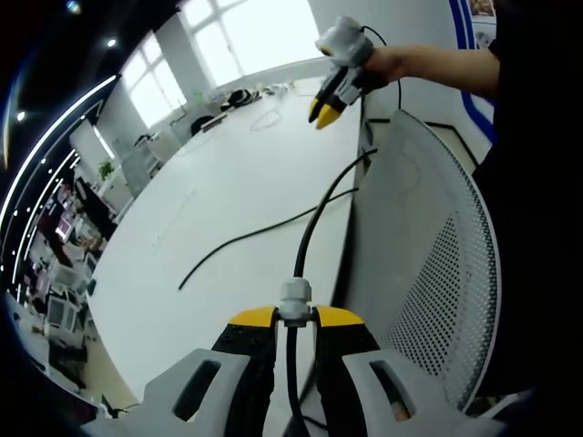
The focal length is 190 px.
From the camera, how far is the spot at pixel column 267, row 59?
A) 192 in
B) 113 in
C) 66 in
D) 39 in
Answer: C) 66 in
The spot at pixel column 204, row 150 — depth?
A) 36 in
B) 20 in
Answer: A) 36 in
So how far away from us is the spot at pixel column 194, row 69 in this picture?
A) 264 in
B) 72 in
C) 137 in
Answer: B) 72 in
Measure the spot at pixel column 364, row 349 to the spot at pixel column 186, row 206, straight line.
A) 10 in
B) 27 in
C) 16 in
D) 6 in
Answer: B) 27 in
